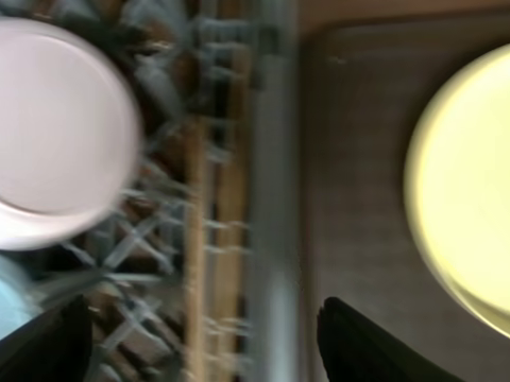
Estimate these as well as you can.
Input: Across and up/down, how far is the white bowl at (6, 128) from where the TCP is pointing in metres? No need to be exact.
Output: Shift it 0.08 m to the left and 0.03 m up.
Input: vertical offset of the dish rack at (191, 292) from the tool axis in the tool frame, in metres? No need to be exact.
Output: The up/down offset of the dish rack at (191, 292) from the tool axis, in the gripper's frame, is 0.08 m down.
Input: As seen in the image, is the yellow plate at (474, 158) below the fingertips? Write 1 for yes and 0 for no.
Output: 0.
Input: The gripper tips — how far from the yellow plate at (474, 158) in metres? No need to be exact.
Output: It measures 0.22 m.
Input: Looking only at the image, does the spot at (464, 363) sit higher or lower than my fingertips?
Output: The spot at (464, 363) is lower in the image.
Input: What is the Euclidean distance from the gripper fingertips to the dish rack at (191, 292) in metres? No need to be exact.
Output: Roughly 0.13 m.
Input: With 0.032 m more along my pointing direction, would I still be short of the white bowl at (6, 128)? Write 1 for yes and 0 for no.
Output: 1
